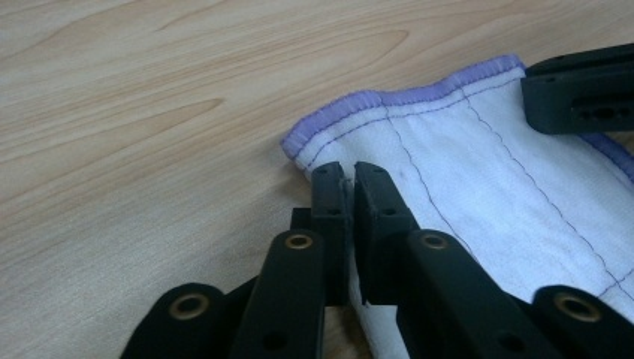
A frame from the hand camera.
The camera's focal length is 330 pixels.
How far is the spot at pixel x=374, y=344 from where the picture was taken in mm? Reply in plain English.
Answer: 81mm or so.
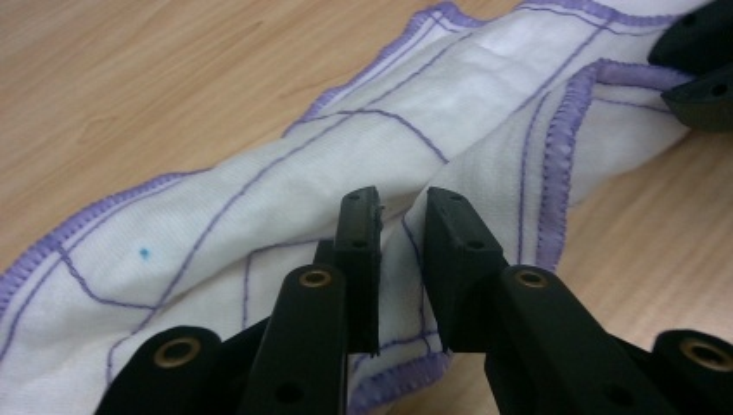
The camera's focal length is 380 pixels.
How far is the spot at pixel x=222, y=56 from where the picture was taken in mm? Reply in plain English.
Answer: 201mm or so.
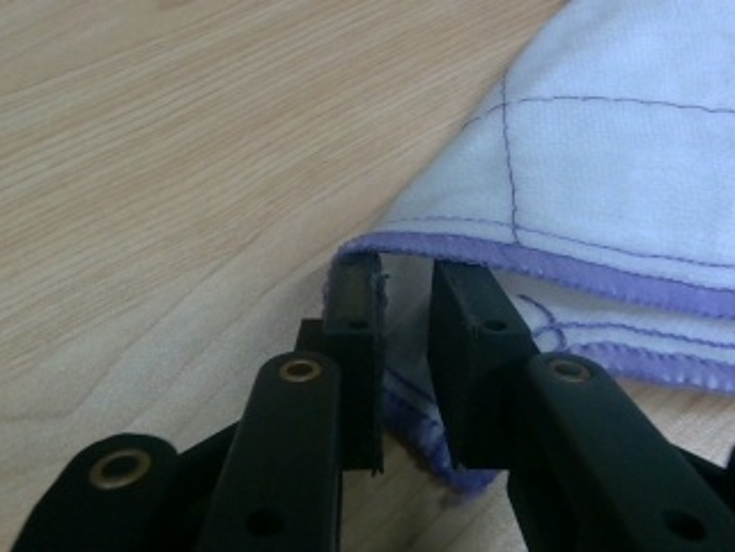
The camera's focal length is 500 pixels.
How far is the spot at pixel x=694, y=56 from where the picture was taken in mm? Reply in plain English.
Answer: 130mm or so.
